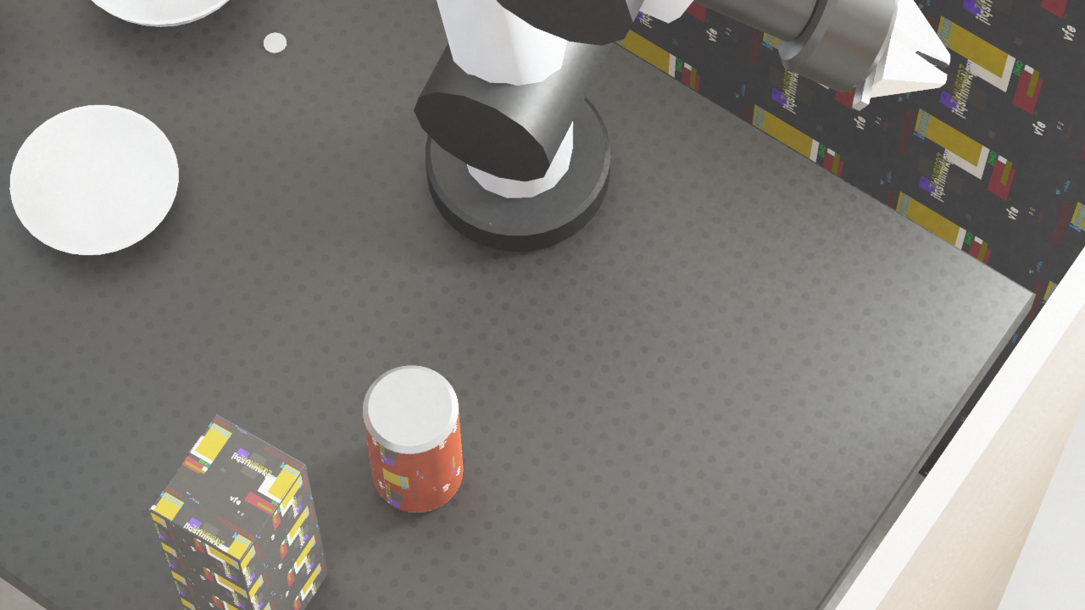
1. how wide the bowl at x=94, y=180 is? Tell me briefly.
0.12 meters
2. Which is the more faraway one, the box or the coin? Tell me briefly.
The farther one is the coin.
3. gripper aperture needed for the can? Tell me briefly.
It measures about 0.06 meters.
